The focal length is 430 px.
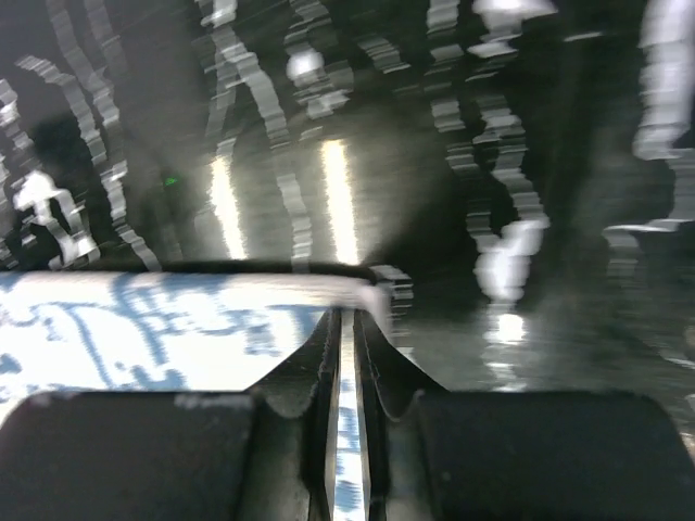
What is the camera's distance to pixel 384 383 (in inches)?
3.36

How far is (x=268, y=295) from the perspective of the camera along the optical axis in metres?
0.157

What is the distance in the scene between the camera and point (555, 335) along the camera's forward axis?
13.6cm

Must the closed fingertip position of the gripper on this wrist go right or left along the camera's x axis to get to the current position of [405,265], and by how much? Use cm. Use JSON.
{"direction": "right", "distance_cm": 2.0}

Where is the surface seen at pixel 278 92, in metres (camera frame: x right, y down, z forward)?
(-0.023, -0.053, 0.131)

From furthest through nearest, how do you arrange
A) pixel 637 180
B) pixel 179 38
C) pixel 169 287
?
1. pixel 169 287
2. pixel 179 38
3. pixel 637 180

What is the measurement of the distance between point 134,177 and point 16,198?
7.0cm

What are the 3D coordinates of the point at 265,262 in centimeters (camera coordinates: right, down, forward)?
(-3.2, -0.1, 15.9)

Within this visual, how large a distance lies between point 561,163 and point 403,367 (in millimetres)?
71

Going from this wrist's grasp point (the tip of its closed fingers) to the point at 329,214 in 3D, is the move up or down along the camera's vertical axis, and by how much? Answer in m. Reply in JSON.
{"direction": "up", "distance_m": 0.036}

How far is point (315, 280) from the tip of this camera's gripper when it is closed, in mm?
18

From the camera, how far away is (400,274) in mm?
144

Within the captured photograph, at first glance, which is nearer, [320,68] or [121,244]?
[320,68]

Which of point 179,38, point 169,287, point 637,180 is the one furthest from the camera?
point 169,287

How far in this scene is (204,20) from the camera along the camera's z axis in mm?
128

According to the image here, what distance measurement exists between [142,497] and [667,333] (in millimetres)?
145

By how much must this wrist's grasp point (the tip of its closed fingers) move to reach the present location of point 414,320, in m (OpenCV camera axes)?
(0.024, 0.000, 0.001)

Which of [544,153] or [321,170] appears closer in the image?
[544,153]

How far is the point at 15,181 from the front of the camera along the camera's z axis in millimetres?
182

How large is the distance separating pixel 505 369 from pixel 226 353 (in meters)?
0.110

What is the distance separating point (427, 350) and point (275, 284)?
6.0cm

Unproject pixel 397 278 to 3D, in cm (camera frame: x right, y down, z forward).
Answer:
(1.6, 0.5, 14.5)

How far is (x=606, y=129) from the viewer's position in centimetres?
10.9

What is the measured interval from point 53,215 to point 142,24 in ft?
0.320

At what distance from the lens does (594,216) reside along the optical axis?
11.8 cm

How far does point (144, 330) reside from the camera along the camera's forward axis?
18.7cm

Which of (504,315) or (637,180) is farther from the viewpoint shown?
(504,315)
